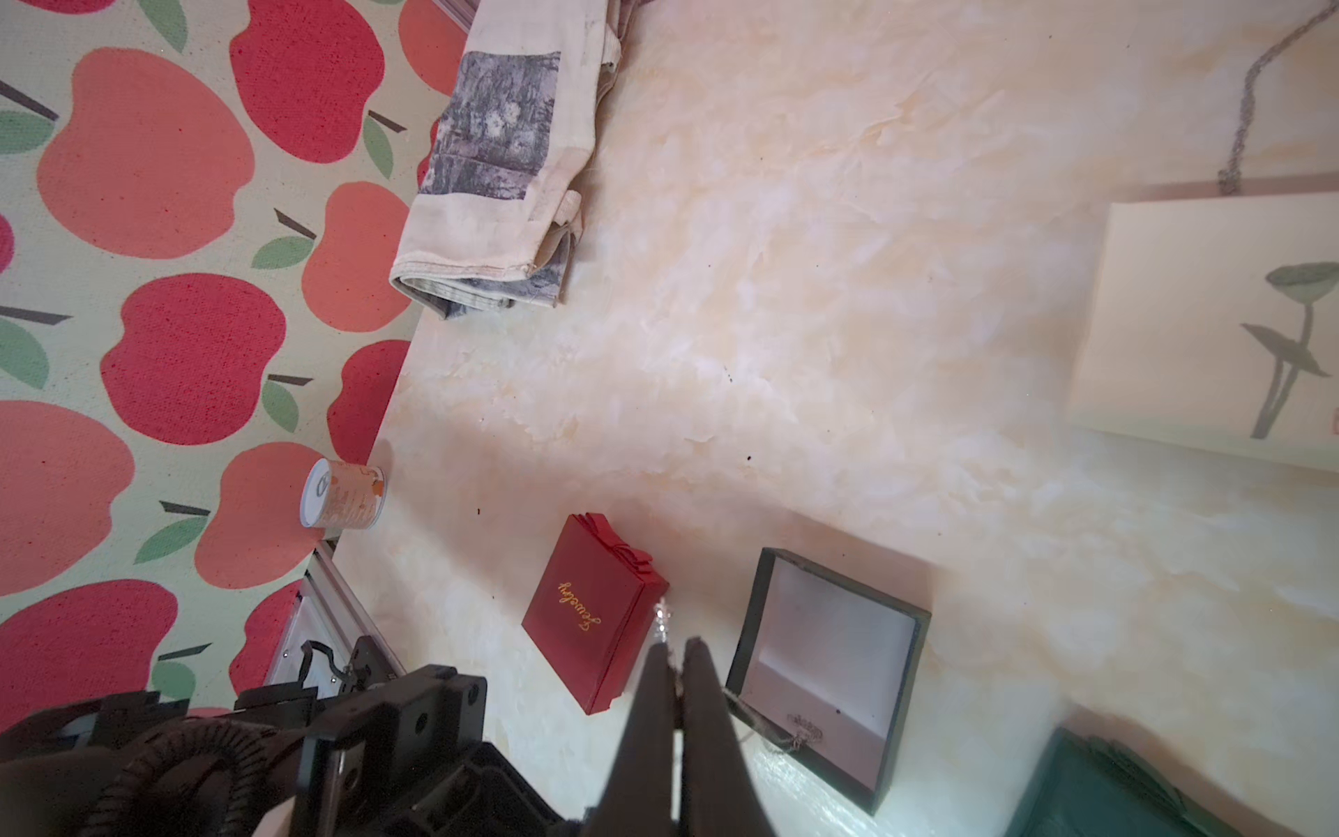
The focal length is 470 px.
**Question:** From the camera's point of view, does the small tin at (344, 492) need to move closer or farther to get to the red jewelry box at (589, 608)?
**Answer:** closer

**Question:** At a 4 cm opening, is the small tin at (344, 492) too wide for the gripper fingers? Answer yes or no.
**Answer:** yes

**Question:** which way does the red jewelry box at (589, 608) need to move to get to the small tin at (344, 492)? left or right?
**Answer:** left

